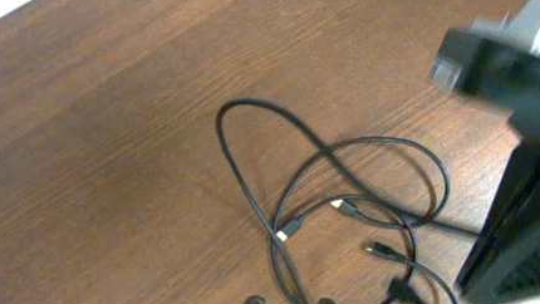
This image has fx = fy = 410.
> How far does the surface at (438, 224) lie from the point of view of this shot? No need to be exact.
46 centimeters
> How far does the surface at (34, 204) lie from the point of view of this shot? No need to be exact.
47 centimeters
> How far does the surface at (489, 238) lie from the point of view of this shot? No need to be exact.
18 centimeters
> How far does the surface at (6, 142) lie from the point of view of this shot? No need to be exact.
49 centimeters
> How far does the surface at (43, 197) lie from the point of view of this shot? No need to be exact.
48 centimeters
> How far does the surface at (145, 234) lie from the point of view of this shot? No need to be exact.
46 centimeters
